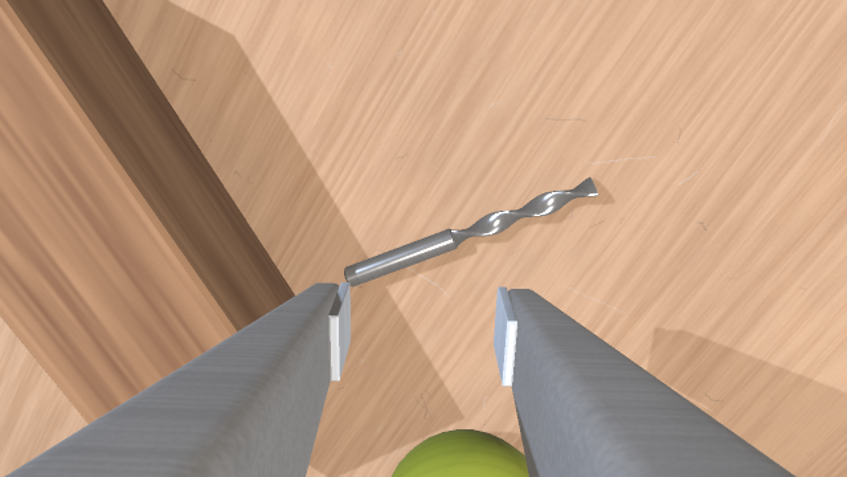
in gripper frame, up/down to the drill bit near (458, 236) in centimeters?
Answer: The tool-frame vertical offset from the gripper line to the drill bit near (458, 236) comes out to 0.7 cm up.
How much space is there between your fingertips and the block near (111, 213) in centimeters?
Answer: Straight-line range from the fingertips to the block near (111, 213): 8.1 cm.
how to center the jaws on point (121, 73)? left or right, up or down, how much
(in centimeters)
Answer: The gripper is lined up with point (121, 73) once it moves 8.5 cm left and 5.8 cm up.
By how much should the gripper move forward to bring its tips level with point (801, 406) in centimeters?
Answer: The along-axis distance from the fingertips to point (801, 406) works out to 4.6 cm.
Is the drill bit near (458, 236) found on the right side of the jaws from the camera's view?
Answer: yes
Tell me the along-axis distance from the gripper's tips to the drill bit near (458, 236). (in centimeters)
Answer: The drill bit near (458, 236) lies ahead of the gripper tips, along the gripper axis, by 4.2 cm.
